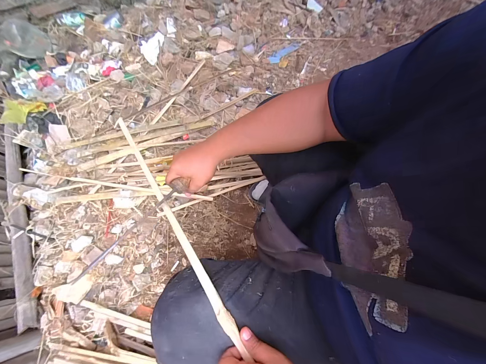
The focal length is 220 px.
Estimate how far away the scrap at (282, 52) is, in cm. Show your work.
Opposite edges: (270, 63), (297, 43)
True size ≈ 16.6 cm
Size in pixels = √((297 − 270)² + (63 − 43)²) = 34 px
Distance = focal length × true size / size in pixels = 220 × 16.6 / 34 = 107.4 cm
